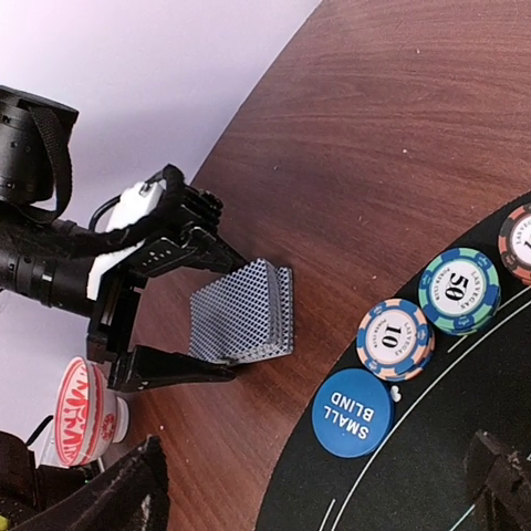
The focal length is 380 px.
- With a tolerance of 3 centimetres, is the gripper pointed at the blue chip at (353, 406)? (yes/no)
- No.
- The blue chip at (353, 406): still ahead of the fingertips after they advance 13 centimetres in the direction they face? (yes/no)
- No.
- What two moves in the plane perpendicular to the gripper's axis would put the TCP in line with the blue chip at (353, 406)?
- 1.9 centimetres right / 5.6 centimetres down.
